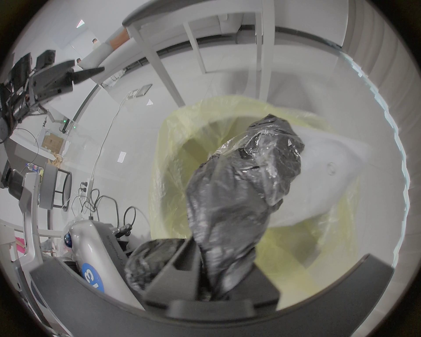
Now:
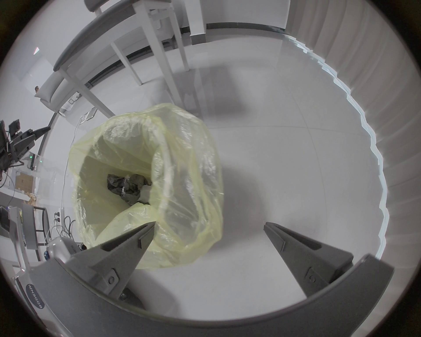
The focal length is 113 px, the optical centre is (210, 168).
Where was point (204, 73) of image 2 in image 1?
[277, 78]
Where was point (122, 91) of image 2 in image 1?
[181, 76]
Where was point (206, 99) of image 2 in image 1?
[283, 107]
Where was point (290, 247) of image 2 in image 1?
on the gripper
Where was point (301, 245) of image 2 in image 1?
on the gripper
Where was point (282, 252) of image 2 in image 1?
on the gripper
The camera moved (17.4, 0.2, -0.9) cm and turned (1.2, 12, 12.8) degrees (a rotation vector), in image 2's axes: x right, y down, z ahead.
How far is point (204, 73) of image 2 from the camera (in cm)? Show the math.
In image 1: (277, 78)
Lens distortion: too large to triangulate
Depth ≈ 51.9 cm
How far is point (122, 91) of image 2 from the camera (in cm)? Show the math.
In image 1: (181, 76)
Lens distortion: too large to triangulate
Depth ≈ 60.0 cm
